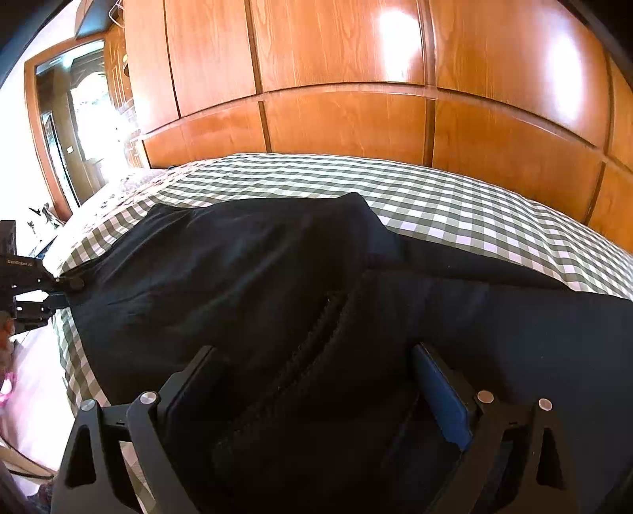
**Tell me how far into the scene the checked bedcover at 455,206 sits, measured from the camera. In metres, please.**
0.273 metres

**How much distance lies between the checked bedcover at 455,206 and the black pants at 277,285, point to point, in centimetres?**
25.8 centimetres

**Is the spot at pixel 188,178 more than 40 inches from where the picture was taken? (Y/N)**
N

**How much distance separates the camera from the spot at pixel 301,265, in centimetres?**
17.0 centimetres

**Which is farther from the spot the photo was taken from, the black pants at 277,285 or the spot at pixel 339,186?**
The spot at pixel 339,186

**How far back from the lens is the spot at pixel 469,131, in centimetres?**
33.4 centimetres

